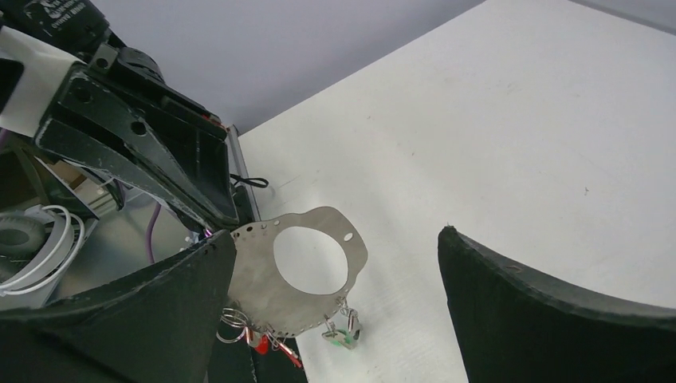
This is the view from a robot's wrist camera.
Estimate the distance from the camera to the point at (x=484, y=293).
Answer: roughly 101 mm
Is it the case that the point at (x=66, y=37) lies farther from the camera than the point at (x=57, y=218)? Answer yes or no.
Answer: no
What's the distance to the point at (x=347, y=149) from the camera position?
Answer: roughly 606 mm
Which is nearest the camera out of the point at (x=268, y=156) and the point at (x=215, y=317)?
Answer: the point at (x=215, y=317)
what is distance of the point at (x=341, y=346) to the camera
Answer: roughly 408 mm
